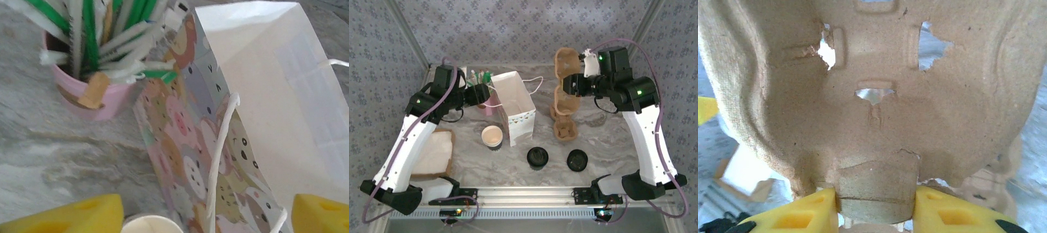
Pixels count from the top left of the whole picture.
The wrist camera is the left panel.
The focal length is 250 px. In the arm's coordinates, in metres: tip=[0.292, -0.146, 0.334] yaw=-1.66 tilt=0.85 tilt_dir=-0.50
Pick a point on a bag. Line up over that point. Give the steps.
Bag: at (265, 105)
Where the gripper would land: (117, 198)
Error right in the image ≈ 0.140 m
Error up in the image ≈ 0.106 m
Image right, in the arm's axes = (cos(yaw), sin(yaw)) = (cos(-1.66), sin(-1.66)) = (-0.089, -0.996)
Image up, in the arm's axes = (-sin(yaw), cos(yaw)) = (0.996, -0.089)
Move = error right × image right + error up × image up = 0.140 × (-0.089, -0.996) + 0.106 × (0.996, -0.089) = (0.093, -0.149) m
New position = tip + move = (0.292, -0.146) + (0.093, -0.149) = (0.385, -0.295) m
Distance to move = √(0.093² + (-0.149)²) = 0.176 m
Lined up before the move (within 0.02 m)? 0.176 ≥ 0.02, so no
